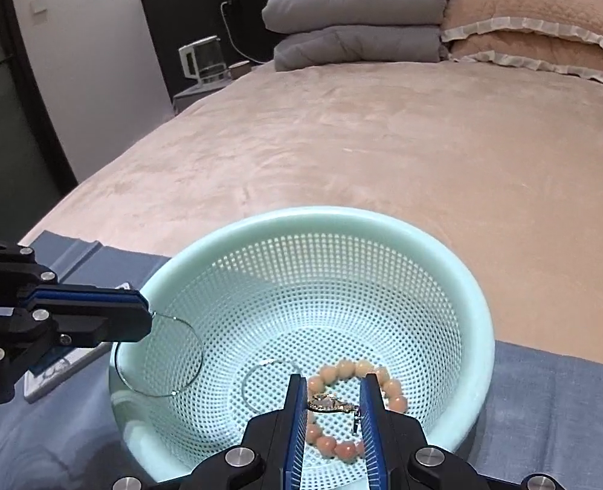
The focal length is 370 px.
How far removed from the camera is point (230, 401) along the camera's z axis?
0.24m

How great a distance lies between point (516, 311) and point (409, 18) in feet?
3.68

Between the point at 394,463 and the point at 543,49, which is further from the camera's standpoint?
the point at 543,49

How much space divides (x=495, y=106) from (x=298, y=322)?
0.61 metres

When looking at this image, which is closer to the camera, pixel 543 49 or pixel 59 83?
pixel 543 49

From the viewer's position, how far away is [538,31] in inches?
33.56

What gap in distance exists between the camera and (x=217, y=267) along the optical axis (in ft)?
0.86

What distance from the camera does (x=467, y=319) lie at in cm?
17.3

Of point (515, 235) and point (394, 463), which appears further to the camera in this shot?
point (515, 235)

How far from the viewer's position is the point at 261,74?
1.25 metres

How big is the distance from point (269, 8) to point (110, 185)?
0.92 metres

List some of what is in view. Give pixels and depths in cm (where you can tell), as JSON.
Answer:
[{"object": "bed", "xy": [449, 164], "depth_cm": 44.7}, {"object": "bead bracelet", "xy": [396, 405]}, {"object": "basket", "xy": [473, 315], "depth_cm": 17.1}]

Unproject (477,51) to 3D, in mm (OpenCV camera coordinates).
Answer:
(555, -655, 1006)

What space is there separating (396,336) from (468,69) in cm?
98.4

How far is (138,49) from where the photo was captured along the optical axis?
183.9cm

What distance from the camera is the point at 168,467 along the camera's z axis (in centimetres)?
12.9

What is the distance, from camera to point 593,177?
1.237ft

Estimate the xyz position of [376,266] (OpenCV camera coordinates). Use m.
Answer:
(0.052, 0.015, 0.256)
